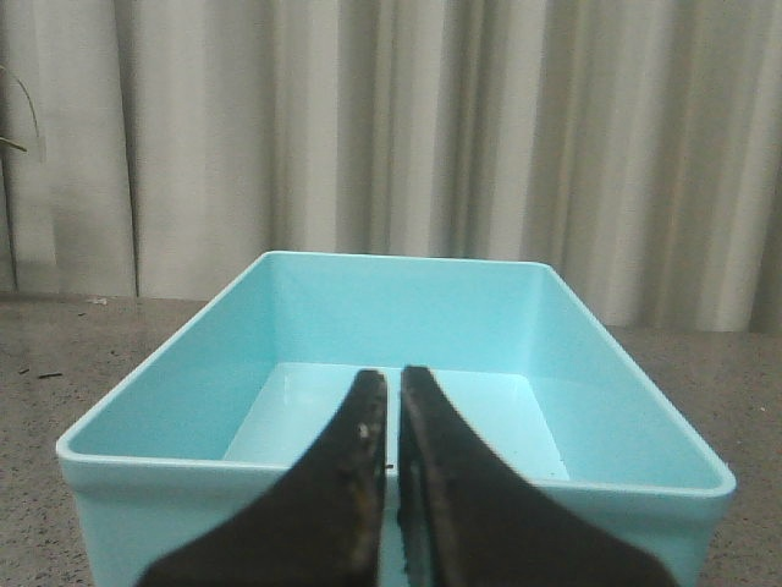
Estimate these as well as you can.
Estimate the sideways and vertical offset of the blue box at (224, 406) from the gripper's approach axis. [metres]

To line the gripper up with the blue box at (224, 406) in its own frame, it should move 0.104 meters to the left and 0.146 meters down.

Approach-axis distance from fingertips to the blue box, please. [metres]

Along where the gripper points, the separation between its tips and the blue box is 0.236 meters.

